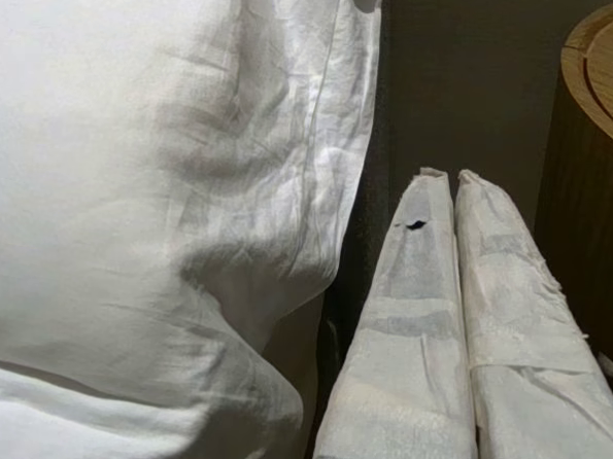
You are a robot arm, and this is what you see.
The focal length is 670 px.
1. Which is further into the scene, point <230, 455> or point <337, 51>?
point <337, 51>
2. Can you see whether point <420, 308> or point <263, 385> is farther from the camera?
point <263, 385>
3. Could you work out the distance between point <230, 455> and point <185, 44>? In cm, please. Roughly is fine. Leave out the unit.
20
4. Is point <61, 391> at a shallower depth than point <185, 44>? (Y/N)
Y.
